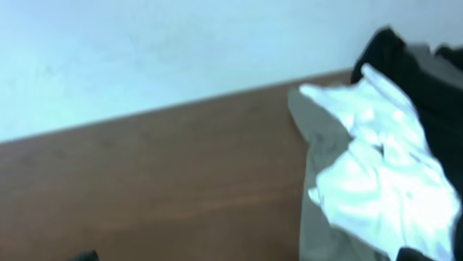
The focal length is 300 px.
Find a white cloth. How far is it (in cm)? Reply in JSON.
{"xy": [385, 196], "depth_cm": 34.4}
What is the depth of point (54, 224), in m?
0.48
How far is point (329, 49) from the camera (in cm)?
63.7
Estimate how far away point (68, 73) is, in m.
0.64
